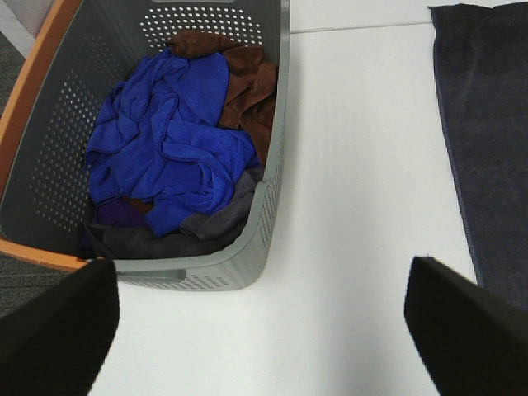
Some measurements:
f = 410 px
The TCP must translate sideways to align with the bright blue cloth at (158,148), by 12.7 cm left.
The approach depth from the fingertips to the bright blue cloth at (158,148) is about 40.2 cm.
